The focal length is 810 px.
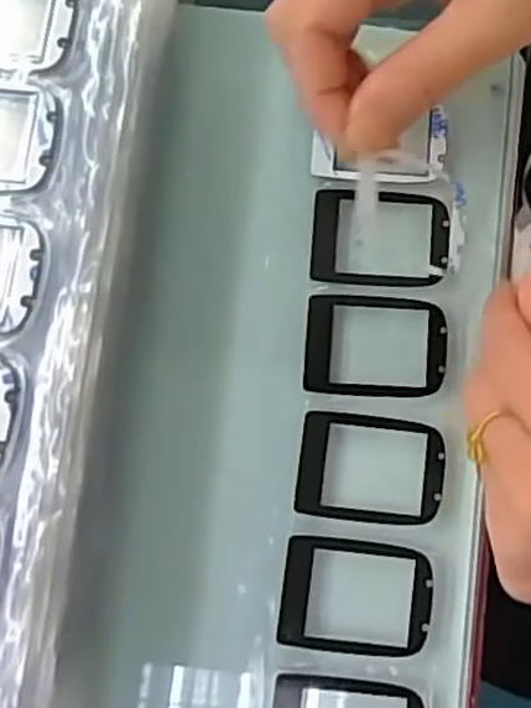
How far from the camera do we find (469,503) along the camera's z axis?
0.287 meters

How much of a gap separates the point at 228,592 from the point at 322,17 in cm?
19.2

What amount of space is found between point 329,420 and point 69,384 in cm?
9.2

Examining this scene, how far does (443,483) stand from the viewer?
29.0 cm

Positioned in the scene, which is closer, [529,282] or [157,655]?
[529,282]

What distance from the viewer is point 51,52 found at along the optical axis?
0.256 meters

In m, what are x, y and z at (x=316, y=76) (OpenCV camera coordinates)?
(0.015, -0.081, 0.226)

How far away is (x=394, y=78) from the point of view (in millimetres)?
226

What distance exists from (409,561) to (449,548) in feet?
0.049

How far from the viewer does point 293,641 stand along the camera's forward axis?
292 millimetres

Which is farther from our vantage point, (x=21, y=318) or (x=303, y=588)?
(x=303, y=588)

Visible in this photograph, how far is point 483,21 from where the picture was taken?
0.705 feet

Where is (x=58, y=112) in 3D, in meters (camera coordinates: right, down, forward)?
(-0.063, -0.076, 0.255)

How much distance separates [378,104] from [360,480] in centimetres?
13.4

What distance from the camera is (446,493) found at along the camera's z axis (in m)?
0.290

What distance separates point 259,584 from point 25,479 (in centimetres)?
9.1

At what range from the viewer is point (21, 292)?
25.1 cm

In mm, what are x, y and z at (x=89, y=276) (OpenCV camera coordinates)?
(-52, -25, 255)

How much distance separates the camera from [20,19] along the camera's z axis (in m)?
0.258

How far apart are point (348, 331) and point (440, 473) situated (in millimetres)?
60

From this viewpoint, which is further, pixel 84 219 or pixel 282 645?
pixel 282 645
